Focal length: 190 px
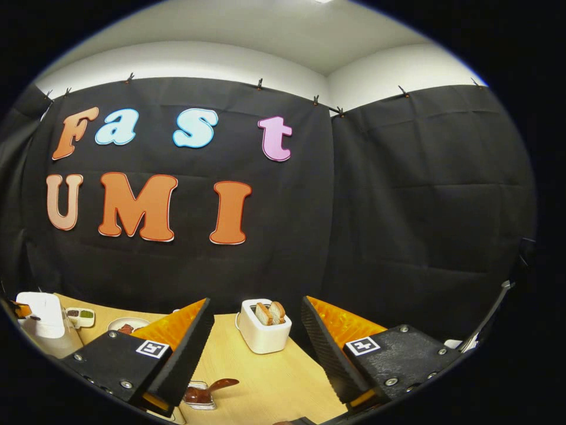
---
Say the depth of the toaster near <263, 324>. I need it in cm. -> 48.3 cm.
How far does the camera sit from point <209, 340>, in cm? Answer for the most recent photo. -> 50.1 cm.
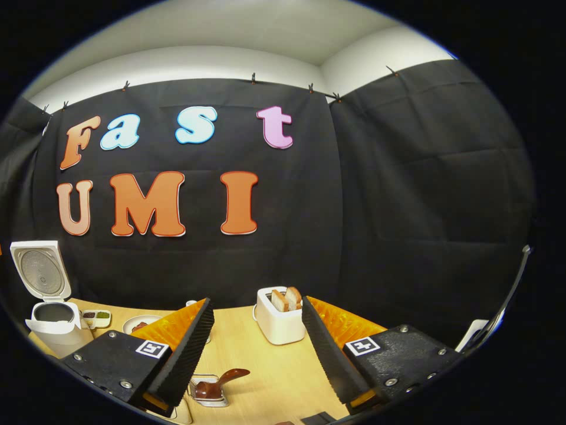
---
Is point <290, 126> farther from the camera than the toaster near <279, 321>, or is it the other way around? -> Point <290, 126>.
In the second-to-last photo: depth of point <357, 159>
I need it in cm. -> 91.1 cm.
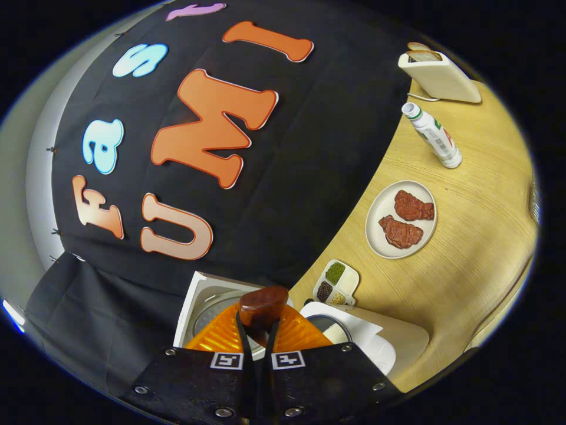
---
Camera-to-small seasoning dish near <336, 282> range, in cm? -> 52.9 cm.
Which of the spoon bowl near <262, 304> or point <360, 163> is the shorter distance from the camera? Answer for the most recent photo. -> The spoon bowl near <262, 304>.
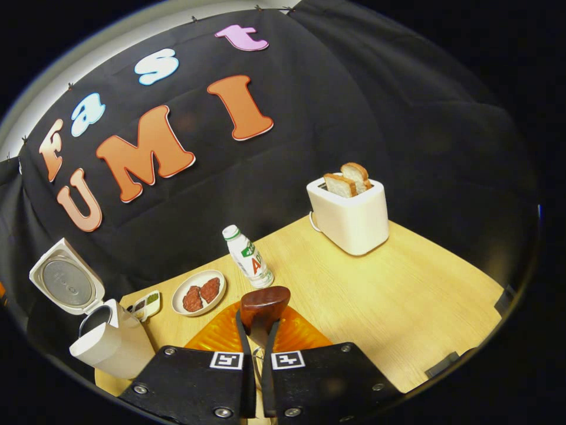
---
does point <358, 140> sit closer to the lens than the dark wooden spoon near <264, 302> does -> No.
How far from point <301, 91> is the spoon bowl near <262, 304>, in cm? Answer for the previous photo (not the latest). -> 59.9 cm.
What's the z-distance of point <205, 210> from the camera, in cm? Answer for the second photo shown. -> 74.5 cm.
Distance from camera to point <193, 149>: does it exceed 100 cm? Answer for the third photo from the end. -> No.
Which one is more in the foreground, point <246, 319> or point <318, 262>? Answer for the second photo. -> Point <246, 319>.
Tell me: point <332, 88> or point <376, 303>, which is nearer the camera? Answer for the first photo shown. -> Point <376, 303>.
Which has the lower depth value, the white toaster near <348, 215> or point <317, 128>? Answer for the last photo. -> The white toaster near <348, 215>.
